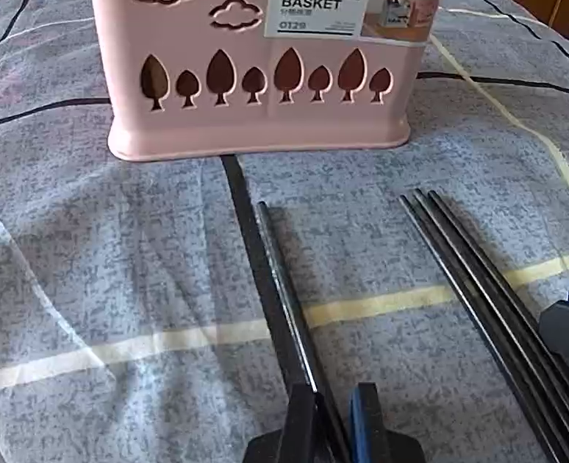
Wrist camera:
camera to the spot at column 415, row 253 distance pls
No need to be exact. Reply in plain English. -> The spot at column 415, row 253 sits about 16 cm away.
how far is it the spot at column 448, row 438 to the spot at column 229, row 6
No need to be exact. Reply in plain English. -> 16 cm or so.
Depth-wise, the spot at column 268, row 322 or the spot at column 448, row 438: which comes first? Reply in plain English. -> Should be the spot at column 448, row 438.
